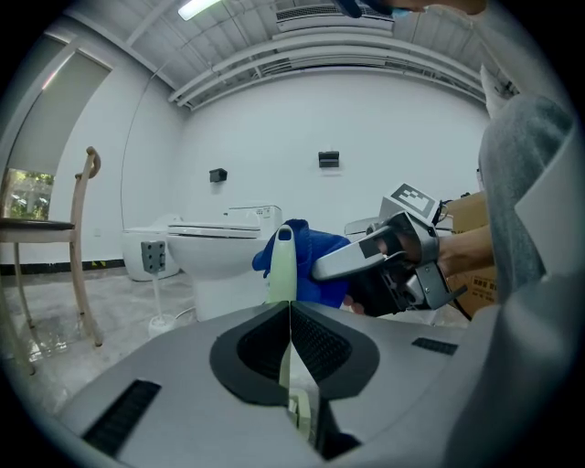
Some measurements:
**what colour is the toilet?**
The toilet is white.

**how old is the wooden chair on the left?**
Can't tell the chair's age from a photo.

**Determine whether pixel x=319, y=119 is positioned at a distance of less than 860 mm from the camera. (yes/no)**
no

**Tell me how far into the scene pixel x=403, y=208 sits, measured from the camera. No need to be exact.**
It's 130 mm away.

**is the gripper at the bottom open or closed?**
It looks closed, with the jaws together around a light green handled item.

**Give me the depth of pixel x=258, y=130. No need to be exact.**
1235 mm.

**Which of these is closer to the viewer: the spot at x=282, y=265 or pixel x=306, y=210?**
I'd say the spot at x=282, y=265.

